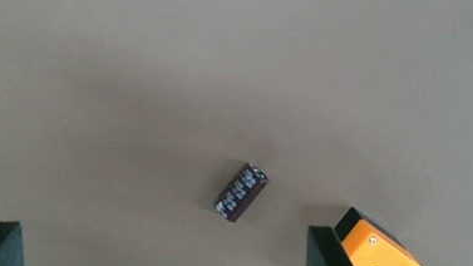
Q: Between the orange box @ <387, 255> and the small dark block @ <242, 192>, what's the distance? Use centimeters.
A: 16.1cm.
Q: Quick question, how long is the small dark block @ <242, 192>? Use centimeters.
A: 6.4cm.
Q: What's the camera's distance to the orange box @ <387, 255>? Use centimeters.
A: 50.0cm.
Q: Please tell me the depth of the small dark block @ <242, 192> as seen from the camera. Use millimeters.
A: 523mm.
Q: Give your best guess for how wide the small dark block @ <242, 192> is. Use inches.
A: 1.3in.
